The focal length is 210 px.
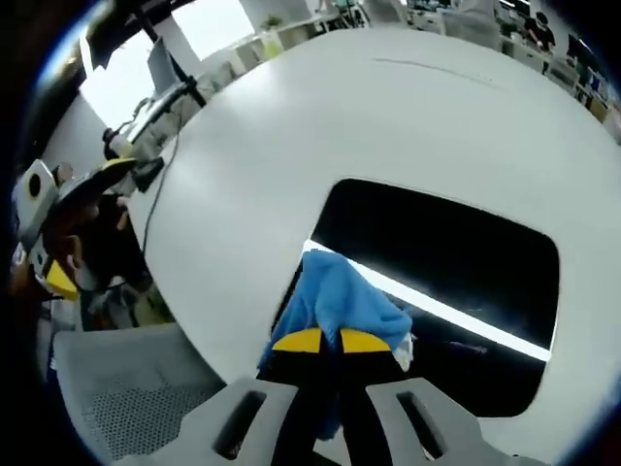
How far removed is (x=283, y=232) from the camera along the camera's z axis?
180 mm

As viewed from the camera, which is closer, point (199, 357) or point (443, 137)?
point (199, 357)

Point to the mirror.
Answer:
(456,262)

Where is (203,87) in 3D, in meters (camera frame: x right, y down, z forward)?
(-2.378, -3.068, 2.841)

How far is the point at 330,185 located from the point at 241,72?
16.480 ft

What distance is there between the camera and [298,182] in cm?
20.1

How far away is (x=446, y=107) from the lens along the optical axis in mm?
201

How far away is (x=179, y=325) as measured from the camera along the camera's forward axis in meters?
0.17

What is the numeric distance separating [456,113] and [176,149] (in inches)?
22.76

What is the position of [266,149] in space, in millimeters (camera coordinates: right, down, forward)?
(-69, -114, 243)

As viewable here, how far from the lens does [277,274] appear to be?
0.17 meters

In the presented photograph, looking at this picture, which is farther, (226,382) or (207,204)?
(207,204)

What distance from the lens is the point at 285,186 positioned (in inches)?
8.02

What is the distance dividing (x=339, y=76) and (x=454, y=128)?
0.821ft

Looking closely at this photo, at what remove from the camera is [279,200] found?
19.8cm

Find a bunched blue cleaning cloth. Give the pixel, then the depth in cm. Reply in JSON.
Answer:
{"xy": [340, 301], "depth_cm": 11.6}

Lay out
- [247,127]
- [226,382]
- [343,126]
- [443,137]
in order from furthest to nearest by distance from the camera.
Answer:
1. [247,127]
2. [343,126]
3. [443,137]
4. [226,382]

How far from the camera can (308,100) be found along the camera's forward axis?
0.28 m

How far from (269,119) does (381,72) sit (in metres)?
0.23

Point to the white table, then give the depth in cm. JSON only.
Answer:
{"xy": [291, 125], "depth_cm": 25.3}

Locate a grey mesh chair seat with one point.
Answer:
[136,408]
